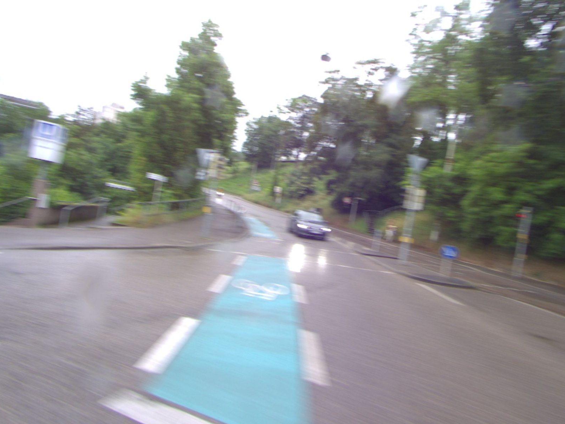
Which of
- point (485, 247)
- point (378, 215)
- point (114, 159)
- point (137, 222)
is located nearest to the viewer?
point (137, 222)

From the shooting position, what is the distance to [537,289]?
1373 cm

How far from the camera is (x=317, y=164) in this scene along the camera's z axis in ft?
138

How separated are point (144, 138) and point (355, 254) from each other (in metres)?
12.9

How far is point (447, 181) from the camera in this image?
24269mm

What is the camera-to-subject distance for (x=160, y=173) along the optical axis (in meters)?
16.8

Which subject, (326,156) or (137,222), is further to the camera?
(326,156)

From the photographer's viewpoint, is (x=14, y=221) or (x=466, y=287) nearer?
(x=466, y=287)

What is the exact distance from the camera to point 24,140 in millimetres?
55899

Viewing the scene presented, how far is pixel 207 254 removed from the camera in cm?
1026

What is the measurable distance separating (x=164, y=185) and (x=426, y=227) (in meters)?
19.8

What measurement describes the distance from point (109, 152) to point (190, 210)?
51.2 metres

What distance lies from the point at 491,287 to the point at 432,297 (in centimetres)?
555

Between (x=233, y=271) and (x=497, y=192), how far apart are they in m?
14.9

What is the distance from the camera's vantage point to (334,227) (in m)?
32.7

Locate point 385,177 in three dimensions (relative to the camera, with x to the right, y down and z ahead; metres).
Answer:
(11.88, -3.79, 39.63)

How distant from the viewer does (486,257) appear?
65.4ft

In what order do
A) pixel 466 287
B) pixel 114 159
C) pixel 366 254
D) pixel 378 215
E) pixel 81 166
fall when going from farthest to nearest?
pixel 114 159
pixel 81 166
pixel 378 215
pixel 366 254
pixel 466 287

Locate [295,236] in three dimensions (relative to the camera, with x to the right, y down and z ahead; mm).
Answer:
(763, 1293, 19292)

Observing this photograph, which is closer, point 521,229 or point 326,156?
point 521,229

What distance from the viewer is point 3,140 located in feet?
177

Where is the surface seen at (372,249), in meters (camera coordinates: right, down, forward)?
(5.02, 2.01, 19.12)

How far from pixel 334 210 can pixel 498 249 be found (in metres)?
22.5
